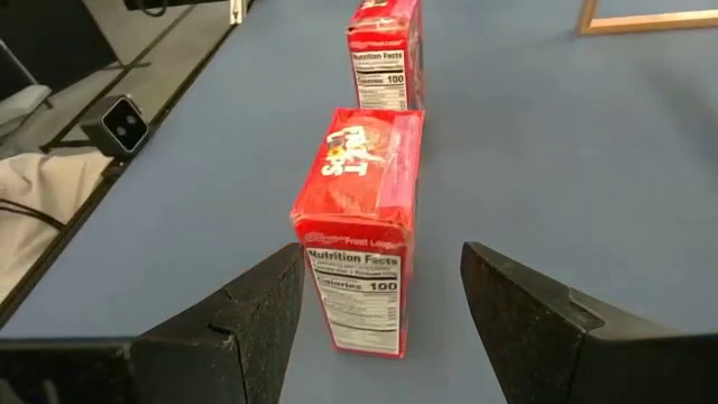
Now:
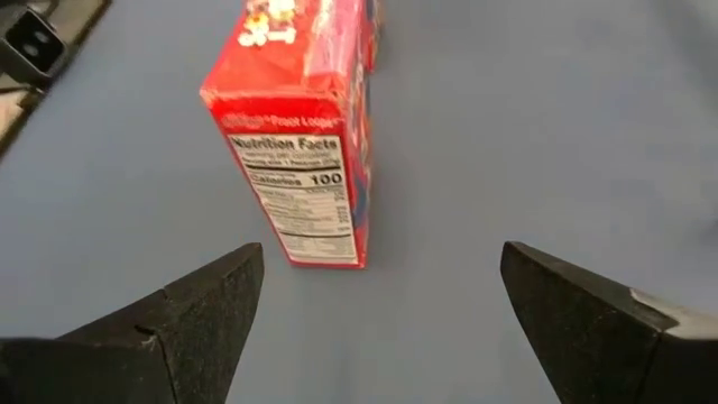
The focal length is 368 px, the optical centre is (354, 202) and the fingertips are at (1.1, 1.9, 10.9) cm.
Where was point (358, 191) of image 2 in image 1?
[407, 294]
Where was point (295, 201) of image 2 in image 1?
[352, 300]
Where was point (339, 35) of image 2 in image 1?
[404, 171]
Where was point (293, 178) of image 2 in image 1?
[354, 284]
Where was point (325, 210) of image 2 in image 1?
[378, 309]
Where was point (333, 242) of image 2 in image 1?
[379, 335]
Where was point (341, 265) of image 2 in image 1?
[382, 354]
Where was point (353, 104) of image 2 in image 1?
[410, 222]
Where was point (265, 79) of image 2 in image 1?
[342, 206]
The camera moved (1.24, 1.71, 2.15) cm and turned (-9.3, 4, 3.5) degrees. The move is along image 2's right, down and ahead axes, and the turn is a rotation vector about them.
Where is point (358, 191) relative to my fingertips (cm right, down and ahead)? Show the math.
In image 1: (407, 294)
Lens distortion: small
Corrected for the turn = (407, 294) rotated by (9.3, -4, -3.5) degrees = (383, 230)
Shift in y = 230 - 191 = 39 px
Pixels from centre = 230 - 202 = 28 px
Depth = (focal length * move down - pixels from centre * move ahead) / shift = (368 * 1.71 - 28 * 2.15) / 39 = (629.28 - 60.2) / 39 = 569.08 / 39 = 14.6 cm
Right of the camera = (x - centre x) * depth / focal length = (358 - 354) * 14.6 / 368 = 0.2 cm
Down from the camera = (y - centre y) * depth / focal length = (191 - 202) * 14.6 / 368 = -0.4 cm
From the fingertips = (right, down, depth) - fingertips = (0.2, -0.4, 14.6) - (1.1, 1.9, 10.9) = (-0.9, -2.3, 3.7) cm
Between the fingers? no
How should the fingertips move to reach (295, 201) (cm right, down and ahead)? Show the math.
In image 1: (352, 300)
Lens distortion: small
Corrected for the turn = (352, 300) rotated by (9.3, -4, -3.5) degrees = (331, 239)
Shift in y = 239 - 201 = 38 px
Pixels from centre = 239 - 202 = 37 px
Depth = (focal length * move down - pixels from centre * move ahead) / shift = (368 * 1.71 - 37 * 2.15) / 38 = (629.28 - 79.55) / 38 = 549.73 / 38 = 14.5 cm
Right of the camera = (x - centre x) * depth / focal length = (295 - 354) * 14.5 / 368 = -2.3 cm
Down from the camera = (y - centre y) * depth / focal length = (201 - 202) * 14.5 / 368 = 0.0 cm
From the fingertips = (right, down, depth) - fingertips = (-2.3, 0.0, 14.5) - (1.1, 1.9, 10.9) = (-3.4, -1.9, 3.6) cm
Between the fingers? no
